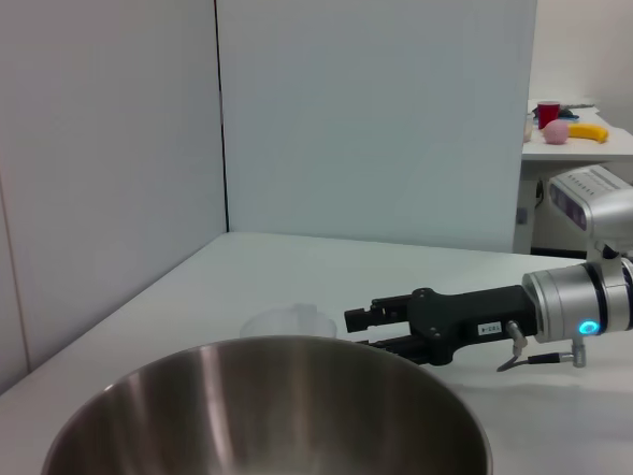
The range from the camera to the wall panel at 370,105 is 33.0 inches.
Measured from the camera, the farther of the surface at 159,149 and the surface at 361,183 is the surface at 361,183.
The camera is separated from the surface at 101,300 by 26.4 inches.
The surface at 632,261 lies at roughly 18.7 inches from the camera.
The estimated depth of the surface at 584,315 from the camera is 18.7 inches.
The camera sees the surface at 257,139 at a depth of 35.0 inches.
